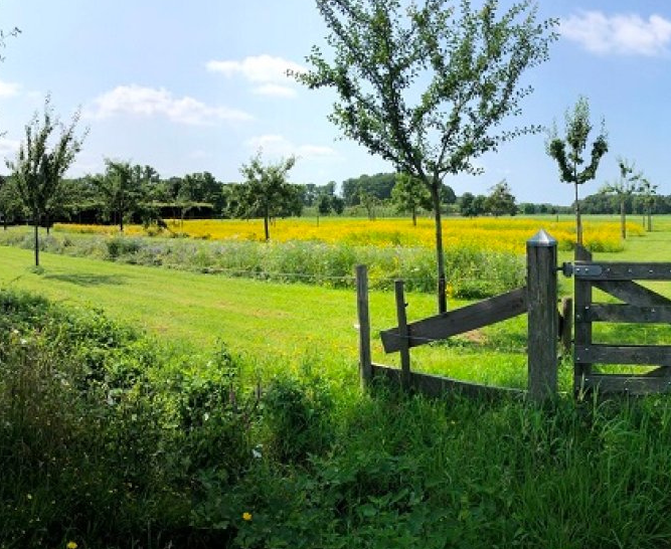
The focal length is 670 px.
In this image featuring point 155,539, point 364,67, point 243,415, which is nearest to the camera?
point 155,539

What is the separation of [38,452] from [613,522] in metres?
3.64

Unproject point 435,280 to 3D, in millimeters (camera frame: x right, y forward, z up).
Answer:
(2573, 17172, -142)

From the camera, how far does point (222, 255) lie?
23.0 metres

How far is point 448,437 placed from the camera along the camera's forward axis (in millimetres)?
5285

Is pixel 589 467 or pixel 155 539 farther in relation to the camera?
pixel 589 467

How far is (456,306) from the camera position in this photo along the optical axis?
48.4ft

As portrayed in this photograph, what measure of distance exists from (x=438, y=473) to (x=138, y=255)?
23522 mm

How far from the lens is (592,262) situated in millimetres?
5419

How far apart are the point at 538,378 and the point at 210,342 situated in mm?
5991

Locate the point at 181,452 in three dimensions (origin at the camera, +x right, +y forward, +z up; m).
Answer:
(-1.09, 4.74, -1.27)

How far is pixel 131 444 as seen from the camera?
15.1ft

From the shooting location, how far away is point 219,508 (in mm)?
3986

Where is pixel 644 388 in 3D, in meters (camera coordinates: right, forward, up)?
(2.56, 5.51, -0.95)

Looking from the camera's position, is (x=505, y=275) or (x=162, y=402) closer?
(x=162, y=402)

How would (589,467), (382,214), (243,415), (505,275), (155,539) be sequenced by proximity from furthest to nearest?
1. (382,214)
2. (505,275)
3. (243,415)
4. (589,467)
5. (155,539)

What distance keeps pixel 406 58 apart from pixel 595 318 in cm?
740

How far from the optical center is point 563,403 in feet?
18.0

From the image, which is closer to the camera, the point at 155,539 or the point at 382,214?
the point at 155,539

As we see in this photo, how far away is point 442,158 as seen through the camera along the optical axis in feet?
40.1

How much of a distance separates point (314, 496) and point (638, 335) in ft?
27.2

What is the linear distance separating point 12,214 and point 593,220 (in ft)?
170

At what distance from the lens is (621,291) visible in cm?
545
